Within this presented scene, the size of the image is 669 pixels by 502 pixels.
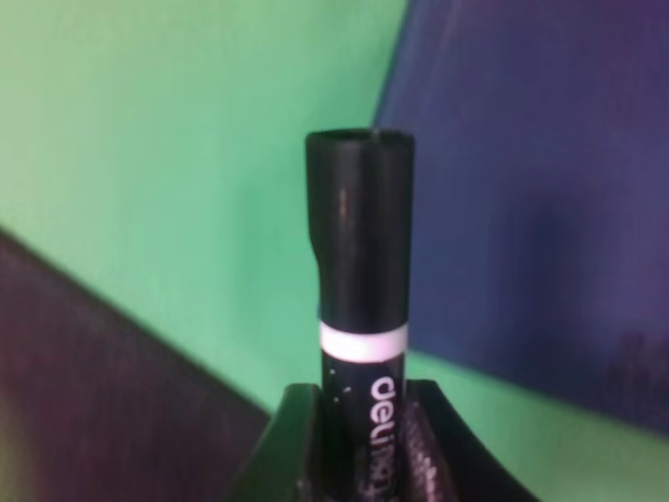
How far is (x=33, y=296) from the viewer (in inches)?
9.99

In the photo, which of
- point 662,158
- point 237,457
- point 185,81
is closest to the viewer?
point 662,158

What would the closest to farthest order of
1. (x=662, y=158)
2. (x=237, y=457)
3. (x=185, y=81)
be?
(x=662, y=158) < (x=185, y=81) < (x=237, y=457)

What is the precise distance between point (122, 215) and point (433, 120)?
0.126 metres

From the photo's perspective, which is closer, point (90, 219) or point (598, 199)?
point (598, 199)

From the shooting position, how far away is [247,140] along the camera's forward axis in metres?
0.243

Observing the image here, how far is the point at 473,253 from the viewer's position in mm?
228

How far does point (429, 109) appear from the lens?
0.726ft

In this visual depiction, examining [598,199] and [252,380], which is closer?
[598,199]

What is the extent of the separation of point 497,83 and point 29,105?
176mm

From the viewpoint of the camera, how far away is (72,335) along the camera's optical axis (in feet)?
0.839

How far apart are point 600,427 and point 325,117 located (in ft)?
0.535

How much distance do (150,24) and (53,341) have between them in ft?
0.427

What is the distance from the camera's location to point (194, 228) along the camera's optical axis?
0.250m

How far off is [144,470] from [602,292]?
194mm

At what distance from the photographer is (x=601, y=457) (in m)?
0.255

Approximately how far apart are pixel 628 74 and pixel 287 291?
0.474 ft

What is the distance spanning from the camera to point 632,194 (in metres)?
0.220

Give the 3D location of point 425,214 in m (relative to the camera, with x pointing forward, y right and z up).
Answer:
(0.228, 0.034, 0.015)

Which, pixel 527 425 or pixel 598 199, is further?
pixel 527 425

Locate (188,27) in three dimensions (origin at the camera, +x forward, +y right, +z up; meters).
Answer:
(0.238, -0.054, 0.085)

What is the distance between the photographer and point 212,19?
0.776ft

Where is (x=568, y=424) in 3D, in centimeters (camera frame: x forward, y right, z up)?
(25.3, 9.4, -6.7)
